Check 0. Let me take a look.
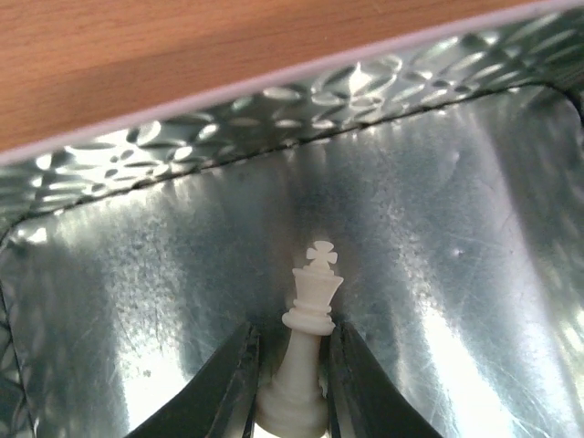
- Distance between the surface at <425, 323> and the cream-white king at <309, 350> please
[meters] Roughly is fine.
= 0.03
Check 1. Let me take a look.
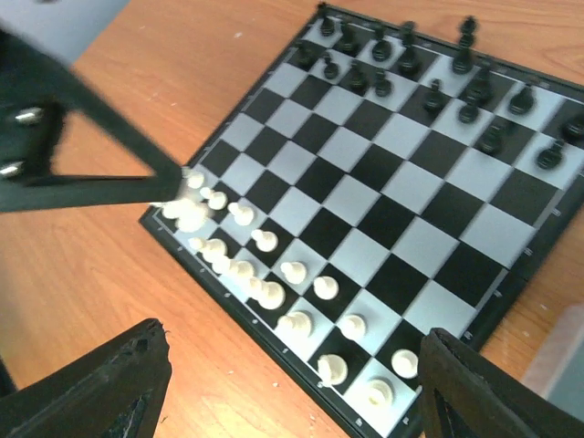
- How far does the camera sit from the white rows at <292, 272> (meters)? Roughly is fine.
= 0.26
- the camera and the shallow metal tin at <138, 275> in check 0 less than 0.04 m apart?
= Nope.
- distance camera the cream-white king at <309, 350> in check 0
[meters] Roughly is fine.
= 0.09
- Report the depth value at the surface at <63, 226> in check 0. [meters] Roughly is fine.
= 0.10
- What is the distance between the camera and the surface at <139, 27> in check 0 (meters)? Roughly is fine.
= 0.11
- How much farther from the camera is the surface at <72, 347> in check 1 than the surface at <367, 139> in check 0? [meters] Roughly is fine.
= 0.22
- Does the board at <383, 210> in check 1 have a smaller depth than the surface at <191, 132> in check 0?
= Nope.
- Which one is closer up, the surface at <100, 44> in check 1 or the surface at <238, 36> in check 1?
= surface at <238, 36> in check 1
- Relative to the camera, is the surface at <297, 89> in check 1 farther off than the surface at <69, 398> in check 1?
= Yep.
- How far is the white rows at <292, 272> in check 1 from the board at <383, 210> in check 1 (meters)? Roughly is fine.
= 0.08
